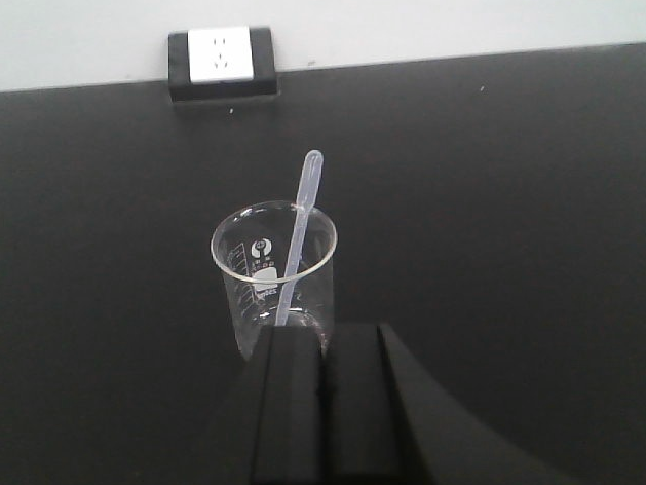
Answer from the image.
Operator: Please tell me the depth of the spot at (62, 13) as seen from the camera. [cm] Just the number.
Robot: 69.7
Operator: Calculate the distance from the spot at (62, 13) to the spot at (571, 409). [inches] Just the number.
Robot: 30.0
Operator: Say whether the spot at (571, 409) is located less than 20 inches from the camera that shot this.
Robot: yes
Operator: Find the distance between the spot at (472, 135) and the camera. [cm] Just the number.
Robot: 59.2
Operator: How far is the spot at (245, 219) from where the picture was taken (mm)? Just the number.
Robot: 337
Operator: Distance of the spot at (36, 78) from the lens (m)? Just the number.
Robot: 0.750
